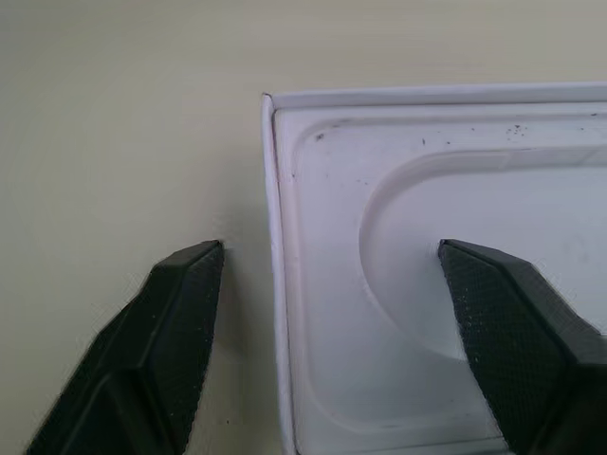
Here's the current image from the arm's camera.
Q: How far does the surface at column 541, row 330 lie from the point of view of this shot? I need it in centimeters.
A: 6.1 cm
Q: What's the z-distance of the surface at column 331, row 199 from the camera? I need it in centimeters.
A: 9.8 cm
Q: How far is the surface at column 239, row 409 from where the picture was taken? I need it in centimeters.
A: 9.5 cm
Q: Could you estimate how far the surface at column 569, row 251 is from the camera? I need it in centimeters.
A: 11.0 cm
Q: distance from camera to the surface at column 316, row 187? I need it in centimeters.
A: 9.8 cm
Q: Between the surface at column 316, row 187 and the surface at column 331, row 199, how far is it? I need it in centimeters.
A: 0.5 cm
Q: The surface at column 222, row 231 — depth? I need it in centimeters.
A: 10.9 cm
